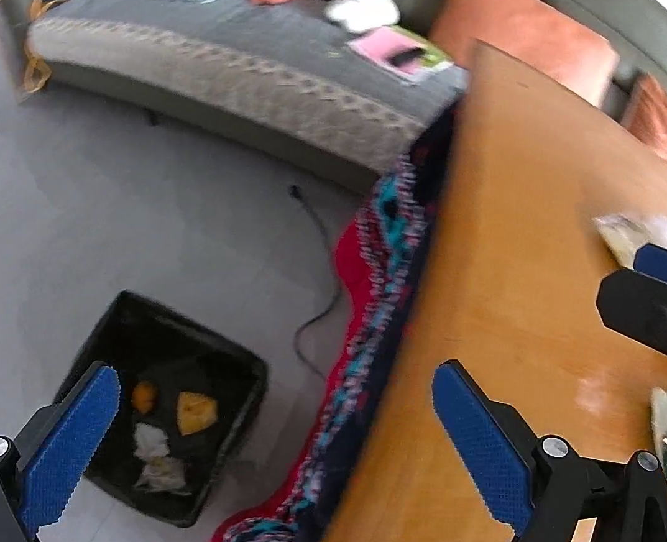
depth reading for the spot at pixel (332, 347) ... 92.7 centimeters.
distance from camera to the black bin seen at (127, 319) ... 67.3 centimeters.
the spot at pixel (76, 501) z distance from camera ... 60.3 centimeters.
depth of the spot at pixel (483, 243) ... 27.1 centimeters.
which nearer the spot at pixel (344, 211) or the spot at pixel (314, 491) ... The spot at pixel (314, 491).
